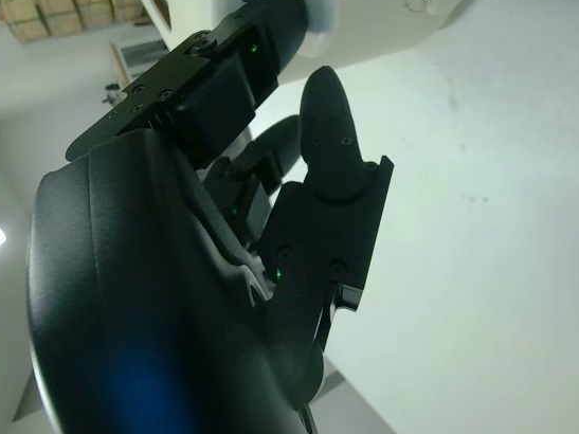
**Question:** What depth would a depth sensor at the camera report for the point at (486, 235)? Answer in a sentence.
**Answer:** Relative to the camera, the point at (486, 235) sits at a depth of 24.2 centimeters.

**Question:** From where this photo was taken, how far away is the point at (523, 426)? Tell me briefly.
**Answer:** The depth of the point at (523, 426) is 29.0 centimeters.

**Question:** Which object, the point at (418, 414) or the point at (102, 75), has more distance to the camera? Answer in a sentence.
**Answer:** Between the point at (418, 414) and the point at (102, 75), the object deeper in the scene is the point at (102, 75).

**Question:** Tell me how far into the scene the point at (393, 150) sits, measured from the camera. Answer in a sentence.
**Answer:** The estimated depth of the point at (393, 150) from the camera is 28.4 centimeters.

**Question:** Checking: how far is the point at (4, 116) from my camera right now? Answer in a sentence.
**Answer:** The distance between the lens and the point at (4, 116) is 300.2 centimeters.

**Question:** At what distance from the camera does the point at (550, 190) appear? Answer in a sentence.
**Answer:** In camera coordinates, the point at (550, 190) has a depth of 19.4 centimeters.

